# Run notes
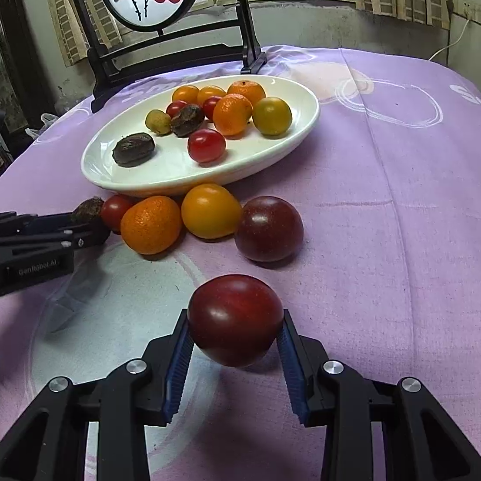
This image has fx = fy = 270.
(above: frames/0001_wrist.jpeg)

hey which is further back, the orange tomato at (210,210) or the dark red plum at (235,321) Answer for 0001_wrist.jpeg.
The orange tomato.

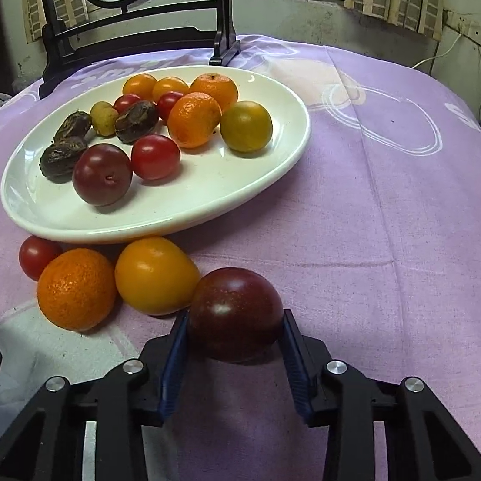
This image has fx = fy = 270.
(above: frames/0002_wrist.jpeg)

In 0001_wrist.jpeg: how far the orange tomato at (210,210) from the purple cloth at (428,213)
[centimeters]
Around 16.1 cm.

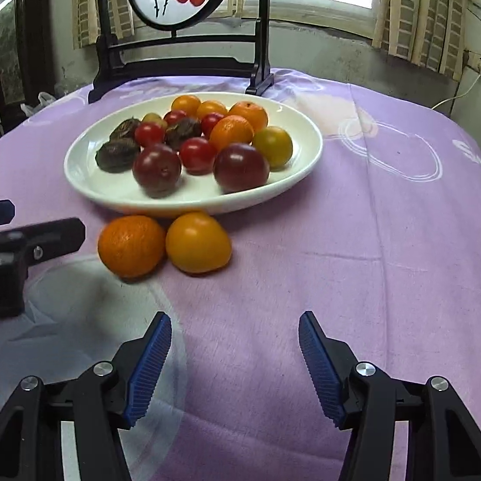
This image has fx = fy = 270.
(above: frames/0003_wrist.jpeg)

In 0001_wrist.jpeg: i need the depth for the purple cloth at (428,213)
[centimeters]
Around 16.2 cm.

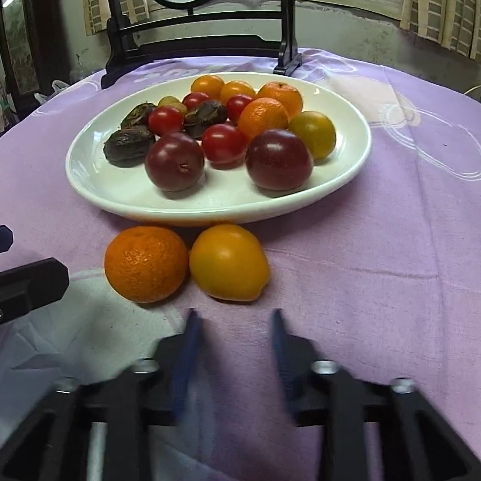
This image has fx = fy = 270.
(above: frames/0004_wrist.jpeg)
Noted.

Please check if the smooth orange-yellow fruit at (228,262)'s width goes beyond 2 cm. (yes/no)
Yes.

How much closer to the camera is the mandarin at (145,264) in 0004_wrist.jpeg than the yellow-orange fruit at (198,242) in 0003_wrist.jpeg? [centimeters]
3.6 cm.

